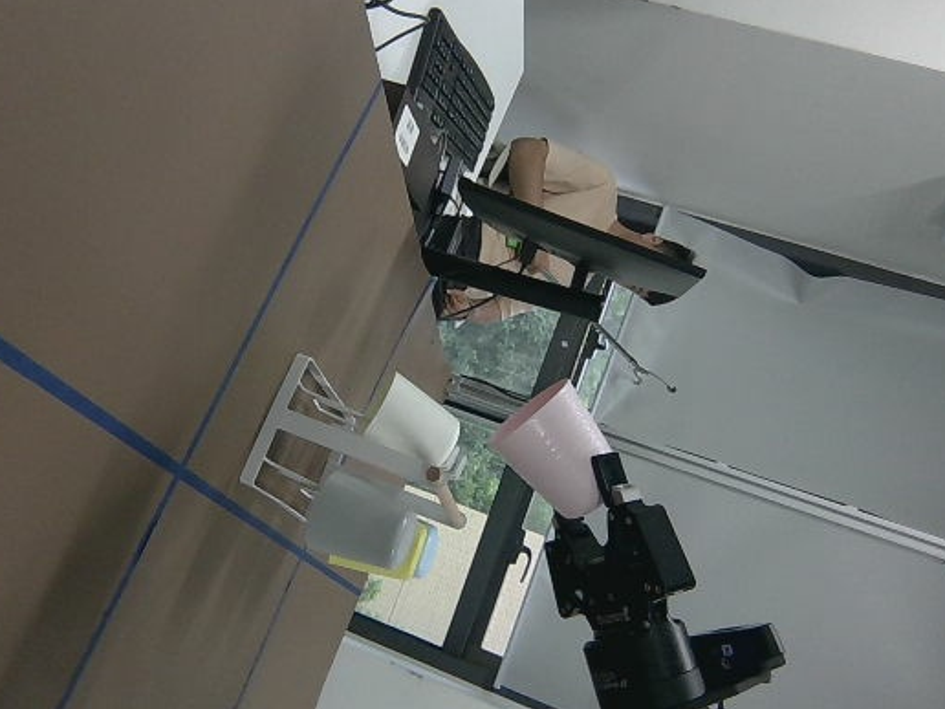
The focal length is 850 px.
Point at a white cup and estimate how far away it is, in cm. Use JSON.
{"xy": [550, 440], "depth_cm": 63.5}
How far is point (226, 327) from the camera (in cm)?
65.9
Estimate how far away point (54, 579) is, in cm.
54.2
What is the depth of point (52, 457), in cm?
50.1
